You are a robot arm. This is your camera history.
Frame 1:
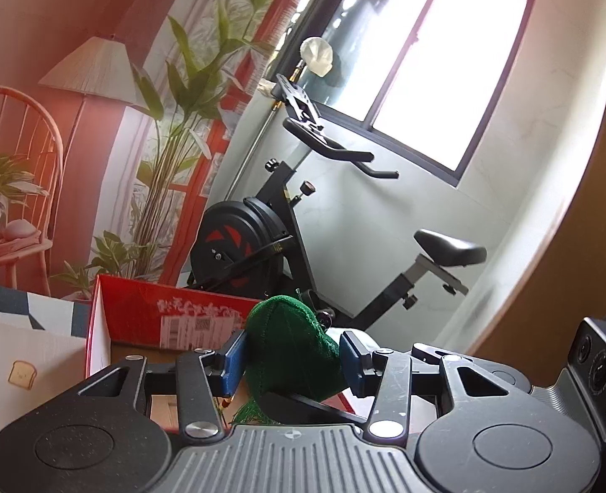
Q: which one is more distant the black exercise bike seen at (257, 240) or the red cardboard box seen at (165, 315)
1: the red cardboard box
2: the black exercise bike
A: 2
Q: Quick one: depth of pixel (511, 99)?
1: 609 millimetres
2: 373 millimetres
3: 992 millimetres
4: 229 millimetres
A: 3
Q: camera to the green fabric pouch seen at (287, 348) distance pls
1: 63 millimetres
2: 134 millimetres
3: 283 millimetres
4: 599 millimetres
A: 2
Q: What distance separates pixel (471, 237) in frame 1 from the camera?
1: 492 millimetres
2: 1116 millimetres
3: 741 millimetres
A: 2
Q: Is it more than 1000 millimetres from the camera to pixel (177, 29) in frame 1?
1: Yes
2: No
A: 2
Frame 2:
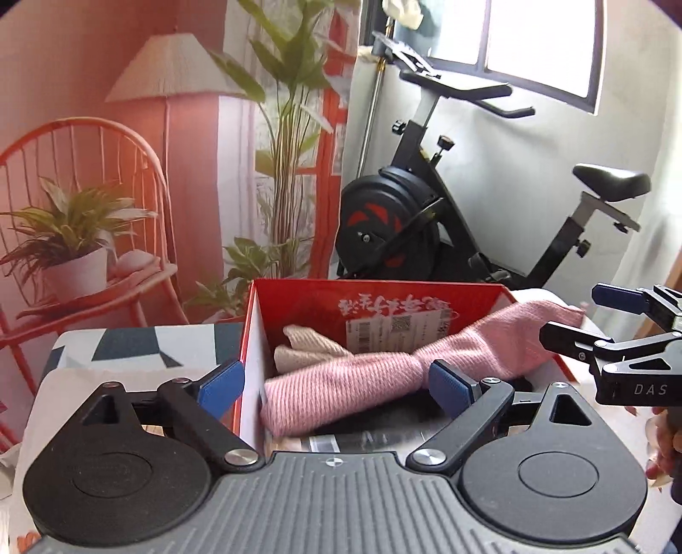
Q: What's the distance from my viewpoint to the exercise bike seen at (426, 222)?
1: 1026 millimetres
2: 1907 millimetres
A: 1
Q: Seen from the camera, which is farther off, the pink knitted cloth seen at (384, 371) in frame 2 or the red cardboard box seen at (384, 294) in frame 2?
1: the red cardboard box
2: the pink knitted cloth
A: 1
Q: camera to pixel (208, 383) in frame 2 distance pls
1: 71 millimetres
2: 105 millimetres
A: 2
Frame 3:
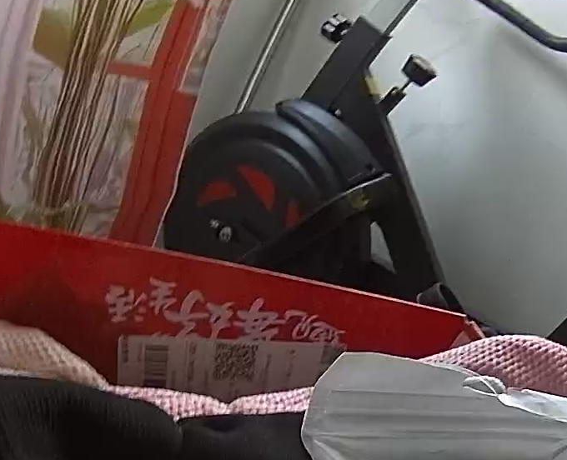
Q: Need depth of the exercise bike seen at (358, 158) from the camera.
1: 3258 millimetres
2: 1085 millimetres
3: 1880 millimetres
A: 2
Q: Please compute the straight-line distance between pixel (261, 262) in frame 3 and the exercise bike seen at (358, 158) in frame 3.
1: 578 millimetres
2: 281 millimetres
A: 2
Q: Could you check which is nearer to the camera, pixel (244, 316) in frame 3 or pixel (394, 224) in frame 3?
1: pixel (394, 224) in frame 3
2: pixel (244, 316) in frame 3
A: 2
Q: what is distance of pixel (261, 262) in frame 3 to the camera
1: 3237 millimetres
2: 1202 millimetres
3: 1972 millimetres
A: 2
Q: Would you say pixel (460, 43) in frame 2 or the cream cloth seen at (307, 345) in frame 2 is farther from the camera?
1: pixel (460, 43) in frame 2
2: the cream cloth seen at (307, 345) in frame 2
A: 1
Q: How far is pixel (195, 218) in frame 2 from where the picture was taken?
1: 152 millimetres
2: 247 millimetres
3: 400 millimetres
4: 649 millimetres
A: 4
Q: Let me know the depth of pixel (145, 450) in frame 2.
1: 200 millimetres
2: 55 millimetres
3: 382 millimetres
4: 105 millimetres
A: 2
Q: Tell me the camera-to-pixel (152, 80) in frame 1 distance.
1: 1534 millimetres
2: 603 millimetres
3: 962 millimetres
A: 2
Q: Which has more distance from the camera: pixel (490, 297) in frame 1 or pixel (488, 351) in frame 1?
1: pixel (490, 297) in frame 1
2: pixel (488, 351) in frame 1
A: 1
